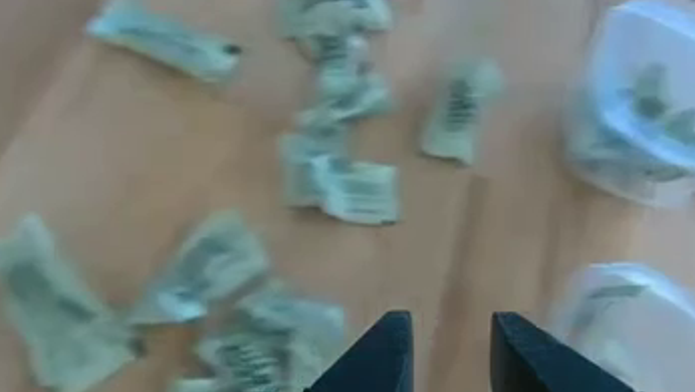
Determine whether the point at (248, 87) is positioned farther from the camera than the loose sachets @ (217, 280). Yes
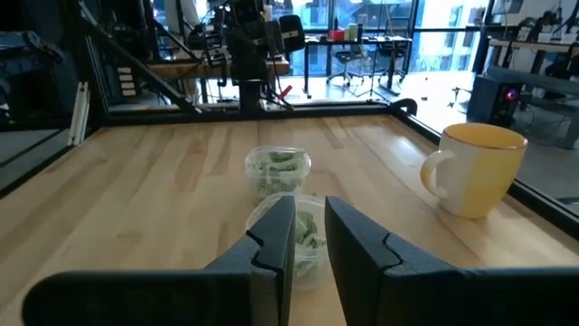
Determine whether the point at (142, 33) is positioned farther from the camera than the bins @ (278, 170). Yes
